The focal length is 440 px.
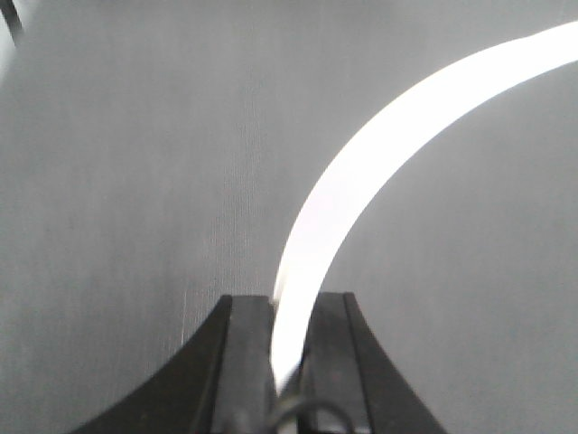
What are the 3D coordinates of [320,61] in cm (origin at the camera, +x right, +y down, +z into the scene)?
(5.9, -18.9, 62.9)

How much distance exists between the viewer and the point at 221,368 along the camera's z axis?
0.086m

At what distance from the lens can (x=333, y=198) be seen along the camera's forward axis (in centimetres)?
9.8

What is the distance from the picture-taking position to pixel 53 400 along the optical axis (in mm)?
338

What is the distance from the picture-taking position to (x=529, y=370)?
0.386m

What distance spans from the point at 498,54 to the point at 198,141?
44.3 cm

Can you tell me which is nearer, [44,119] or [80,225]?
[80,225]

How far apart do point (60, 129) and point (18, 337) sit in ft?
0.786

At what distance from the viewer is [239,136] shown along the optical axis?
20.74 inches

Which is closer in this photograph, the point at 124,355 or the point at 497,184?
the point at 124,355

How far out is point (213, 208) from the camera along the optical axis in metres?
0.460

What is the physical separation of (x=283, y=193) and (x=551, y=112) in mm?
392

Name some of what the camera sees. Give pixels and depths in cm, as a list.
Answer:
- white arched strip [361,176]: 9.6 cm

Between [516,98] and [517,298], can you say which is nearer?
[517,298]

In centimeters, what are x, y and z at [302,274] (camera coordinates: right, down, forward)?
(0.5, 1.7, 9.9)

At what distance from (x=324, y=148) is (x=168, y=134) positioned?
0.596ft

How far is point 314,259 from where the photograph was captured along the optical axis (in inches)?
3.87

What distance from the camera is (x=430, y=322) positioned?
405 millimetres
